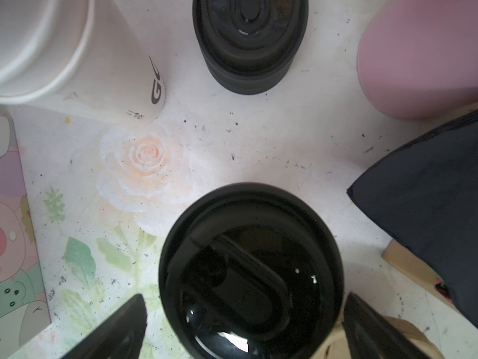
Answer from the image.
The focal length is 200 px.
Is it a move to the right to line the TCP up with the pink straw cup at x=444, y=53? yes
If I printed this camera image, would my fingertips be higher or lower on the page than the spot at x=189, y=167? In the camera image, the fingertips appear lower than the spot at x=189, y=167.
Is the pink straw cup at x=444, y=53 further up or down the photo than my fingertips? The pink straw cup at x=444, y=53 is further up in the photo.
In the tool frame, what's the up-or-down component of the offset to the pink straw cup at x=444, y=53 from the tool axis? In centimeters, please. Just 10.1 cm up.
